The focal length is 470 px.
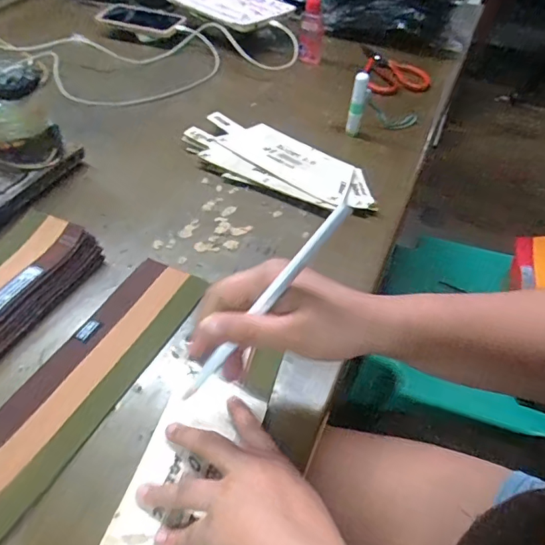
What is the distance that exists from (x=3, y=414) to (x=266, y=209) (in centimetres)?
33.0

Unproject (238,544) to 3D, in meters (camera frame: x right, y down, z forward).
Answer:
(-0.019, 0.150, 0.261)

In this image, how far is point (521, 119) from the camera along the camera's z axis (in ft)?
7.431

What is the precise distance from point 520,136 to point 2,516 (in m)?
2.473

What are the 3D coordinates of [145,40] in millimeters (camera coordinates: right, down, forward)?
(-237, -432, 878)

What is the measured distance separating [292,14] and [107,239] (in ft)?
1.862

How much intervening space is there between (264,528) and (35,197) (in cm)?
45.0

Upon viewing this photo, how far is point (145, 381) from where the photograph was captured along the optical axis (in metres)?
0.390

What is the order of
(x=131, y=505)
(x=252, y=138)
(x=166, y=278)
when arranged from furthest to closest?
(x=252, y=138) > (x=166, y=278) > (x=131, y=505)

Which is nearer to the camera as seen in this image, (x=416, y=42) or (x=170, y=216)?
(x=170, y=216)

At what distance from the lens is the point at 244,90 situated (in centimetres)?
80.3

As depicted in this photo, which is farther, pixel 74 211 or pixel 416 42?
pixel 416 42

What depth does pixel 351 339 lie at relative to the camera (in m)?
0.287

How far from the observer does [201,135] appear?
0.625 m

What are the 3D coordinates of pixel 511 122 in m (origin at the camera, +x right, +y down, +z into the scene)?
(1.141, -0.716, 2.253)

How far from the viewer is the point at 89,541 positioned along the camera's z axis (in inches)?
12.48

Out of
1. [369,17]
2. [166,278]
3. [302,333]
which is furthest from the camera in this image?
[369,17]

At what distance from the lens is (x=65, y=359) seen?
0.411 m

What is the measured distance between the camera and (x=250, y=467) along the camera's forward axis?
293 mm

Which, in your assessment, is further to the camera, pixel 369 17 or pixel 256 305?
pixel 369 17

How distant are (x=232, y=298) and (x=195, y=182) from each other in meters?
0.336

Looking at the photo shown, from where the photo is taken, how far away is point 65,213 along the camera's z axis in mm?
537

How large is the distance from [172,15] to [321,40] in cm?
31.8
